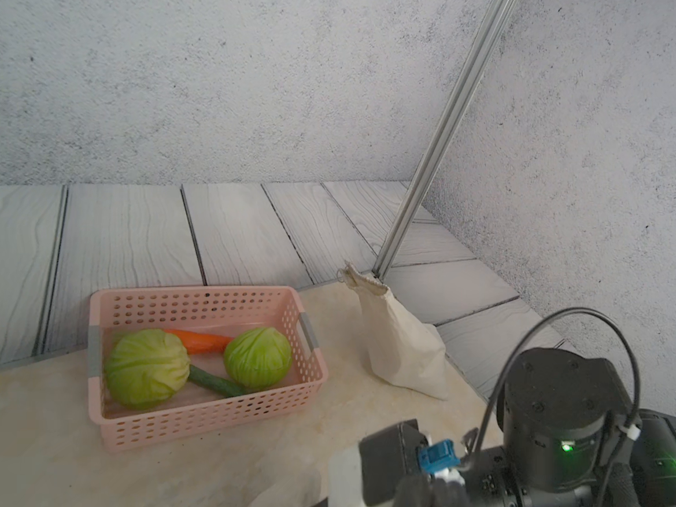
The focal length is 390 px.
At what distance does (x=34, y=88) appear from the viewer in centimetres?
48.0

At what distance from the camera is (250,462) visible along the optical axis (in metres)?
0.577

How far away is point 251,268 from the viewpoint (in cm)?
78.8

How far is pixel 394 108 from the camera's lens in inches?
30.88

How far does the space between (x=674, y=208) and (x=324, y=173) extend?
626 millimetres

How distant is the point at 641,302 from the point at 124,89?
2.731 ft

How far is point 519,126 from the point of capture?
2.508 ft

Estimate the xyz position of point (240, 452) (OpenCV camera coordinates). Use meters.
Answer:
(-0.131, 0.268, 0.585)

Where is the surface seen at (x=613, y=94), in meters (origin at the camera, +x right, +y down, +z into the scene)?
(0.490, -0.267, 0.615)

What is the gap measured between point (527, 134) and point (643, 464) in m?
0.682

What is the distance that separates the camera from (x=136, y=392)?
547mm

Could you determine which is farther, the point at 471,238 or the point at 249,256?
the point at 471,238

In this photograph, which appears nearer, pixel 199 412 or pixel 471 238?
pixel 199 412

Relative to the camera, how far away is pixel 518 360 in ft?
0.681

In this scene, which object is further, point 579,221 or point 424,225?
point 424,225

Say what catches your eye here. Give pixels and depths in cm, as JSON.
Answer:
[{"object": "cucumber", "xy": [213, 381], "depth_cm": 62.2}, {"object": "carrot", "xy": [202, 342], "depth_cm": 67.5}]

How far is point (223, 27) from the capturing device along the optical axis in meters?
0.532

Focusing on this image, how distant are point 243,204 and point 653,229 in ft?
2.332
